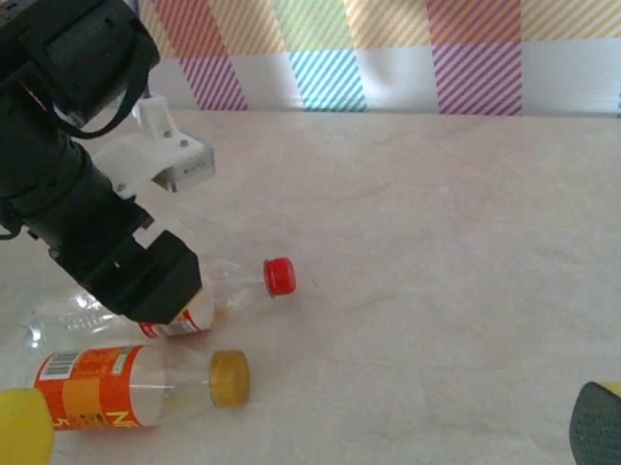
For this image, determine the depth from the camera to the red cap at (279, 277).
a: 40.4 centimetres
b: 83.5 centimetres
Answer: a
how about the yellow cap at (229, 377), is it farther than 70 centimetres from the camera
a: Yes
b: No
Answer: b
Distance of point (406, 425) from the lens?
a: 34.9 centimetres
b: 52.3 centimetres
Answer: a
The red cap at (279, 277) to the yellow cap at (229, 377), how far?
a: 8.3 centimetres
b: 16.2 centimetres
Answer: a
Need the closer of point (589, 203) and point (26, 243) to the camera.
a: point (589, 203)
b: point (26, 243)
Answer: a
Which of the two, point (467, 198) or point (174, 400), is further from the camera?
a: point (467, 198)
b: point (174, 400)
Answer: a
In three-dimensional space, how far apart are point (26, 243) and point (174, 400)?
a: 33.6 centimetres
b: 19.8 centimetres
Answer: a
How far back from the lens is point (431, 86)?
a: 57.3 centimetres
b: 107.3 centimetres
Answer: a
